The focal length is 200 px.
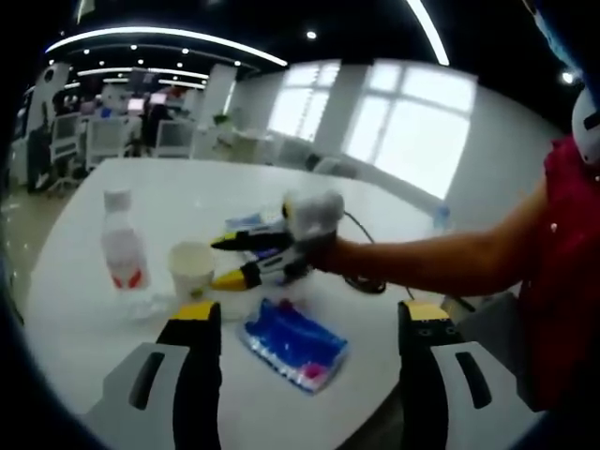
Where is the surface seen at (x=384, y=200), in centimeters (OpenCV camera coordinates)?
(61.0, -16.6, 149.8)

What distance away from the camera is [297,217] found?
9.54 inches

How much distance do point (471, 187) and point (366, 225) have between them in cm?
191.7

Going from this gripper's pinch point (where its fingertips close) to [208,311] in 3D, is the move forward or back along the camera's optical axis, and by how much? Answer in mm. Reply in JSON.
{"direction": "back", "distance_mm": 40}

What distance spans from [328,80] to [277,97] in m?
1.528

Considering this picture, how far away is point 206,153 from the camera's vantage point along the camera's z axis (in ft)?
8.704

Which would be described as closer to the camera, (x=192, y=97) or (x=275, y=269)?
(x=275, y=269)

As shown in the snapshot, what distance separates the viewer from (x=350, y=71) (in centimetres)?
268.5

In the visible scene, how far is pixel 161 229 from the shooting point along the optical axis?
35.1 cm

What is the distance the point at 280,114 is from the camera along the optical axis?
401.5 cm

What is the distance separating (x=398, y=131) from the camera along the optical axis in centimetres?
230.9

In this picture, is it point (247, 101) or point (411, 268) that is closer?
point (411, 268)

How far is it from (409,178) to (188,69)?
613.0cm

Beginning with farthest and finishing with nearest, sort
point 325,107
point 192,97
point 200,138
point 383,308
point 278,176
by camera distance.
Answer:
point 192,97 > point 325,107 > point 200,138 > point 278,176 > point 383,308

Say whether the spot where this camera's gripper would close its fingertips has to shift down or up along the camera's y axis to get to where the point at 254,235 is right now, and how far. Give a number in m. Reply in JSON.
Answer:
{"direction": "up", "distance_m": 0.028}

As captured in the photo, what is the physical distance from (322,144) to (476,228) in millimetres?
2684

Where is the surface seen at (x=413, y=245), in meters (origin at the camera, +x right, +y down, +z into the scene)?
(0.145, 0.033, 0.244)

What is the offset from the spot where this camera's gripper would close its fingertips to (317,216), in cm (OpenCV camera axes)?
(1.4, -5.7, 11.9)

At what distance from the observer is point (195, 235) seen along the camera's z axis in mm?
380

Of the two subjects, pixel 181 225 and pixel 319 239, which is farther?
pixel 181 225

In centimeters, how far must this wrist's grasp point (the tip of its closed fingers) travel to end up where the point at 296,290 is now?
23.4

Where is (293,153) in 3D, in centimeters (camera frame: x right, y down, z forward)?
(-20.0, -95.7, 270.0)

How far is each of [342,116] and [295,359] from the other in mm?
3344

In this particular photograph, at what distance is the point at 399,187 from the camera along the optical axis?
7.827ft

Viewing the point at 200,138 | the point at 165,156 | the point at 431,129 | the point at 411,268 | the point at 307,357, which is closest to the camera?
the point at 307,357

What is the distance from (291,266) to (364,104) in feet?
10.339

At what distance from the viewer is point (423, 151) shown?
2107mm
